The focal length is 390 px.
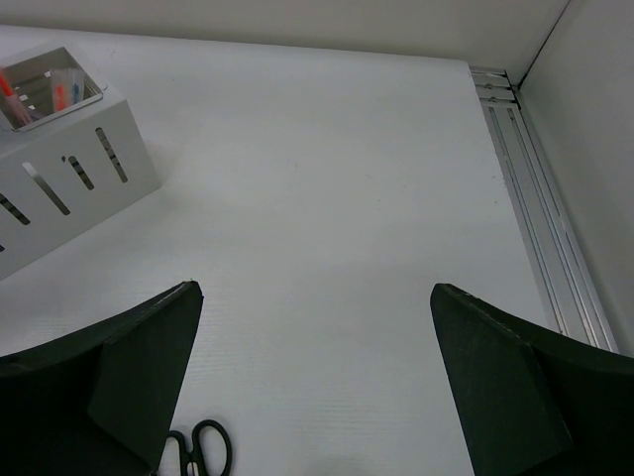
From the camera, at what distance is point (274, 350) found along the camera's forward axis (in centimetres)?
36.4

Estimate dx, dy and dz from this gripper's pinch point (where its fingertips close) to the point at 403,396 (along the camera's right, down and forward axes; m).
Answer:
(0.082, 0.125, 0.205)

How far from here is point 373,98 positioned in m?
0.55

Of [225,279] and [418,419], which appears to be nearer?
[418,419]

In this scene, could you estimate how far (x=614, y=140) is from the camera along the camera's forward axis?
1.557ft

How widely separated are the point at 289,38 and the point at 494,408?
594 mm

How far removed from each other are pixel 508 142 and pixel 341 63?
0.27 metres

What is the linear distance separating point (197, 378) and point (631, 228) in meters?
0.51

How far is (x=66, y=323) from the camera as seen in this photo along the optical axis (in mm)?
359

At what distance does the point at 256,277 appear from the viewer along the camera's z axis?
39.8 cm

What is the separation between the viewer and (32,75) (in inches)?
13.77

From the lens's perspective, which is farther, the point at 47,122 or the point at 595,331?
the point at 595,331

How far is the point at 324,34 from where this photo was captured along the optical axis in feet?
1.88

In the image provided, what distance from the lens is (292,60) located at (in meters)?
0.57

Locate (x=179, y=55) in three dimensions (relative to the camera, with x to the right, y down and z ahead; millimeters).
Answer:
(-190, -258, 552)

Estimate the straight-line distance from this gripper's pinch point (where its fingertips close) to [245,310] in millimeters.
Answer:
246

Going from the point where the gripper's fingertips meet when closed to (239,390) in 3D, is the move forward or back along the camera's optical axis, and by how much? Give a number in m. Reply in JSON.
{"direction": "forward", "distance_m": 0.195}

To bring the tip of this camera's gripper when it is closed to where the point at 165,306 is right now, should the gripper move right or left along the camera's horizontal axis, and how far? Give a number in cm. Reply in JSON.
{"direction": "left", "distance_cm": 4.5}

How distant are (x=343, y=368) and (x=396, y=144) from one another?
29.4cm

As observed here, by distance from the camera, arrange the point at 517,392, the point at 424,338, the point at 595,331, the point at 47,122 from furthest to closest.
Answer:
the point at 595,331
the point at 424,338
the point at 47,122
the point at 517,392

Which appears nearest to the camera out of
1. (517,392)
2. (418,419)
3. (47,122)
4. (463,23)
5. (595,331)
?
(517,392)

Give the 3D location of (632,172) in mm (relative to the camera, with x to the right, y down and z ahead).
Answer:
(373, -75, 451)

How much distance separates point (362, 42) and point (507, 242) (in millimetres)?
363

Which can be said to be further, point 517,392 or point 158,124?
point 158,124

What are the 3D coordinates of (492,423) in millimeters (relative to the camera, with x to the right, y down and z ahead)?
(45, 47, 96)

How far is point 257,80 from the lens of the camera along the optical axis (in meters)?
0.54

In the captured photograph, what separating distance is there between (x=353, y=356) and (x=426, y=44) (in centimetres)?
48.2
